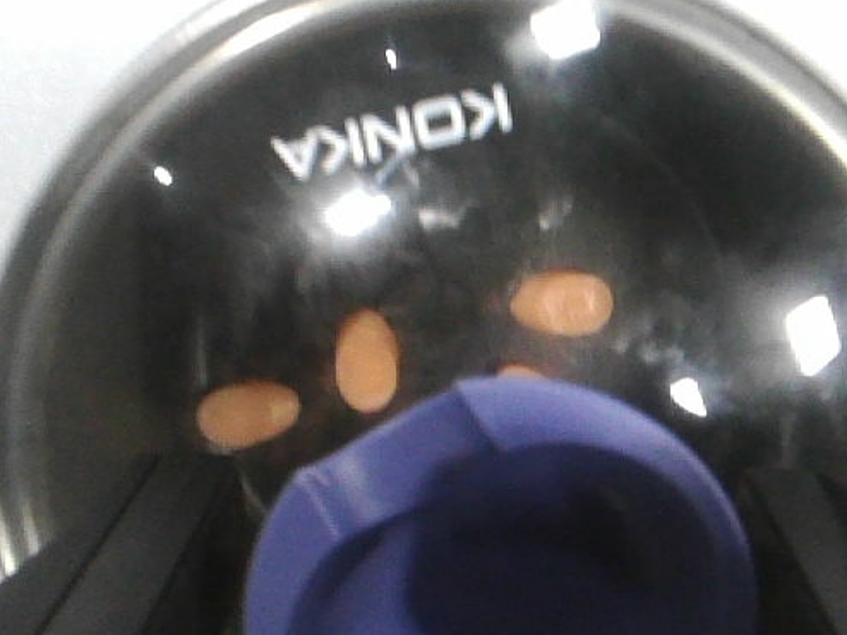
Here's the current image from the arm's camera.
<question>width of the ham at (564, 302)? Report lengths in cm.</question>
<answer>approximately 1.8 centimetres</answer>
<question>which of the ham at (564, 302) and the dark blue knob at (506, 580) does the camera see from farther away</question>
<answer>the ham</answer>
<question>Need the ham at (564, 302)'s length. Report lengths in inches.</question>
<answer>approximately 1.1 inches</answer>
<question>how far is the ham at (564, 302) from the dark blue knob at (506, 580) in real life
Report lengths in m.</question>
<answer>approximately 0.134 metres</answer>
